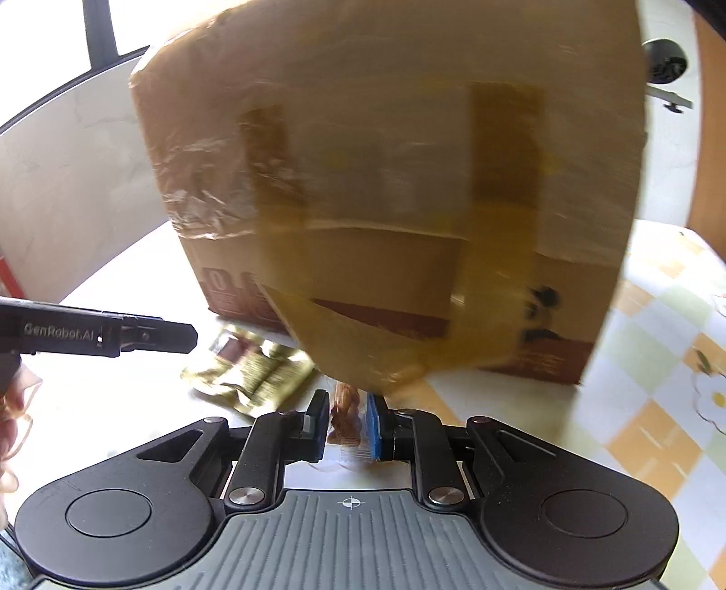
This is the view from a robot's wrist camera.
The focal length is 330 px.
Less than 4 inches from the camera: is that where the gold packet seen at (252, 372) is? no
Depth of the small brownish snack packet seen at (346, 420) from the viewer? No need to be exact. 5 inches from the camera.
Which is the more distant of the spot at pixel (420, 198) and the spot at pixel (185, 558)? The spot at pixel (420, 198) lies farther out.
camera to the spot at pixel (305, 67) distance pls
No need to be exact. The camera is 5 inches from the spot at pixel (305, 67).
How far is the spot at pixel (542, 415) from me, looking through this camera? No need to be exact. Estimated at 6 inches.
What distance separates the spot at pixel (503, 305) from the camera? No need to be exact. Approximately 5 inches.
